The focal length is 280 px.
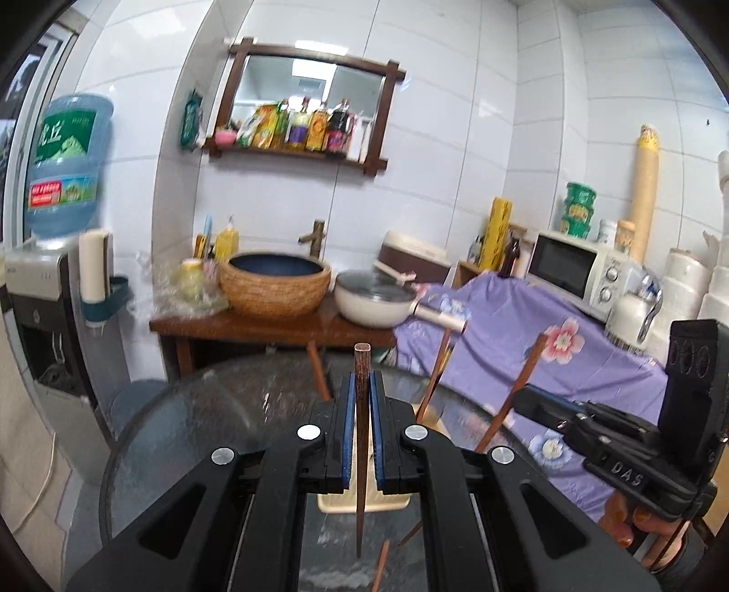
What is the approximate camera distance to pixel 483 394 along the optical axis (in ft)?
2.598

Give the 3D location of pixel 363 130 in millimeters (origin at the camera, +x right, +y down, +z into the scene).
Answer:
(-3, -718, 978)

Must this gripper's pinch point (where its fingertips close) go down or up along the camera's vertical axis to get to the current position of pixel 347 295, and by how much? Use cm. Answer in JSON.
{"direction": "up", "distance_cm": 6.9}

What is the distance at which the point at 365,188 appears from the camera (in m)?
1.141

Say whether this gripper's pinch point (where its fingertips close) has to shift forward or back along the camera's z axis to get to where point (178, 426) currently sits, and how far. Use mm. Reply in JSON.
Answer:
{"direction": "forward", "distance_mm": 248}

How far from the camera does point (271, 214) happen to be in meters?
1.079

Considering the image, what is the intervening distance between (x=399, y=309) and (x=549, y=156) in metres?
1.060

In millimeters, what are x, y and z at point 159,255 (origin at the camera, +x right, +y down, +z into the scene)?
(-649, -162, 702)

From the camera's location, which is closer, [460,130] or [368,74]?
[368,74]

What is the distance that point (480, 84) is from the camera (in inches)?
40.62

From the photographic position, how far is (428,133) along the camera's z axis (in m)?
1.101

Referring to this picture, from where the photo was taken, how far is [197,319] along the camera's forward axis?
74.0 centimetres

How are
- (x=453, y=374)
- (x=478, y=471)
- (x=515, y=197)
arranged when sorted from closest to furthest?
(x=478, y=471)
(x=453, y=374)
(x=515, y=197)

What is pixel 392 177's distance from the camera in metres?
1.149

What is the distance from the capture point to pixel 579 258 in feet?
2.623

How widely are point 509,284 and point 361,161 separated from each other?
790 millimetres

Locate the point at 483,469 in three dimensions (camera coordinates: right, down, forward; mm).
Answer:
(34, 46, 65)

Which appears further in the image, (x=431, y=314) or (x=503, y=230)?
(x=503, y=230)

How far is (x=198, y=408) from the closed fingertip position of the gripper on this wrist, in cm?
46.3

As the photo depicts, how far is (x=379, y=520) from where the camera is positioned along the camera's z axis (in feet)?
1.020

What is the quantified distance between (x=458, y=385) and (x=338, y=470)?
84.4 centimetres

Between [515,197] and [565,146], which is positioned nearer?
[565,146]

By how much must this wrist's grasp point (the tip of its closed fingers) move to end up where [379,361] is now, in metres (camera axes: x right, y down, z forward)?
(0.052, 0.151, 0.802)

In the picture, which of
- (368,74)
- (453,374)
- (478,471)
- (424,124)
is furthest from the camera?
(424,124)

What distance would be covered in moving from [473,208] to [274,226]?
0.976 m

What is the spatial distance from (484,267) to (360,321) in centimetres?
72.1

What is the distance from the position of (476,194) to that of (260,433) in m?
1.393
